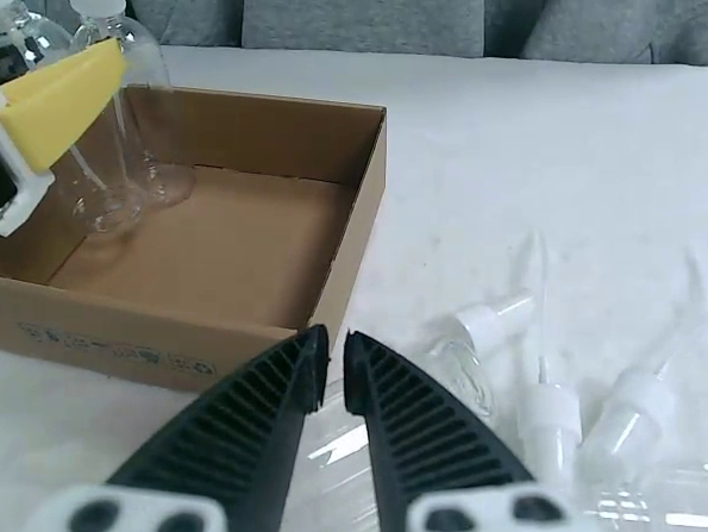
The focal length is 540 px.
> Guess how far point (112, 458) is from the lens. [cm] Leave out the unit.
20.7
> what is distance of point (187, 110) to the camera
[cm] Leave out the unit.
30.1
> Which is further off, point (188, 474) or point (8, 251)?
point (8, 251)
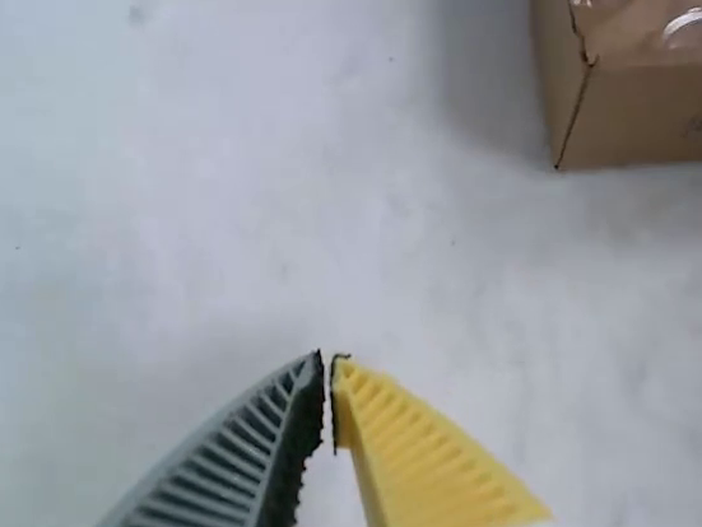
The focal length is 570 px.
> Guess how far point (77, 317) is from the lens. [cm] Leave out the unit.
19.9
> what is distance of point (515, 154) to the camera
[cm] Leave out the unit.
19.6
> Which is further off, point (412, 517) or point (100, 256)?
point (100, 256)
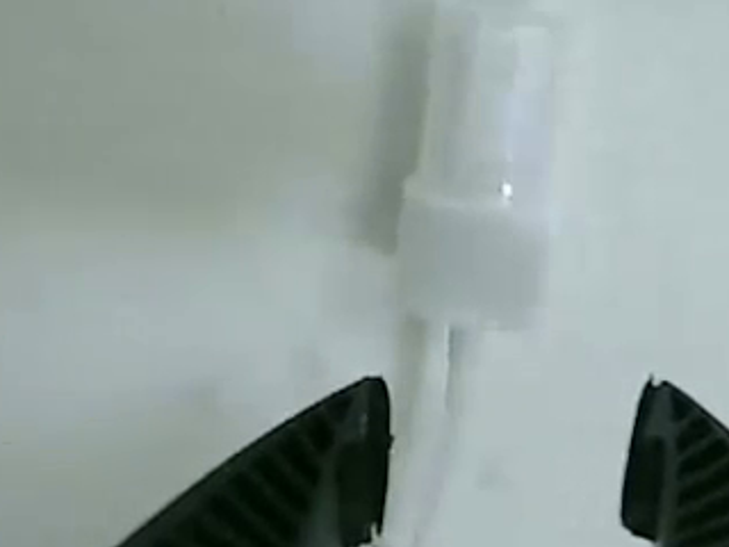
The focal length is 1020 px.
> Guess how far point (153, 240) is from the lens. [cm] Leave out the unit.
15.8
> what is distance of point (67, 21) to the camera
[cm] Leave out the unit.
14.7
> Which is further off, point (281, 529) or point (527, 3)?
point (527, 3)
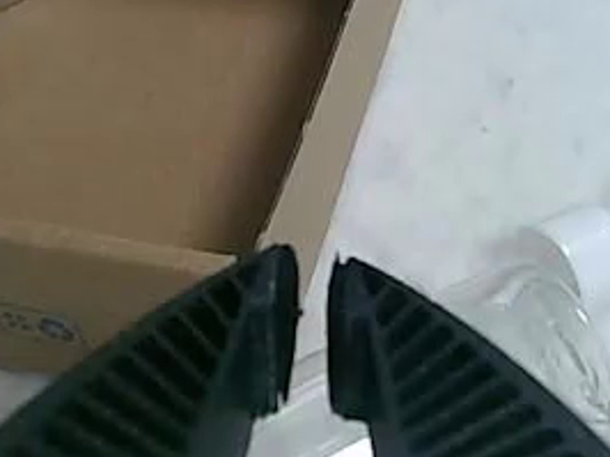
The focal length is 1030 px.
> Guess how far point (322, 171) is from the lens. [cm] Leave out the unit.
23.2
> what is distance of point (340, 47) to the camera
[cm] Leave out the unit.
22.6
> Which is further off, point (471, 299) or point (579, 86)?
point (579, 86)
